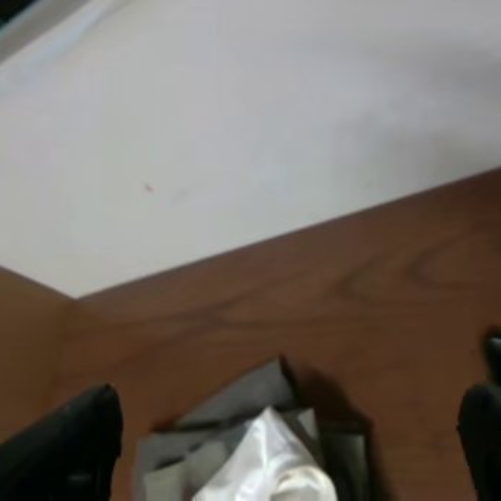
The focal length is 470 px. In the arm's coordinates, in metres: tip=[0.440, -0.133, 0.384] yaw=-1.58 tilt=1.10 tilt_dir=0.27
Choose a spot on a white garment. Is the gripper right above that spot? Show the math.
White garment: pixel (270, 472)
Spot straight below the gripper: right of the picture
Offset right in the picture ≈ -0.180 m
Offset up in the picture ≈ 0.027 m
Picture right, in the arm's axes = (cos(yaw), sin(yaw)) = (cos(-1.58), sin(-1.58)) = (-0.009, -1.000)
Picture up, in the arm's axes = (-sin(yaw), cos(yaw)) = (1.000, -0.009)
Move = offset right × picture right + offset up × picture up = -0.180 × (-0.009, -1.000) + 0.027 × (1.000, -0.009) = (0.029, 0.180) m
Target = tip + move = (0.440, -0.133) + (0.029, 0.180) = (0.469, 0.047) m
Distance to move = √(0.029² + 0.180²) = 0.182 m
Lined up (within 0.02 m)? 0.182 ≥ 0.02, so no
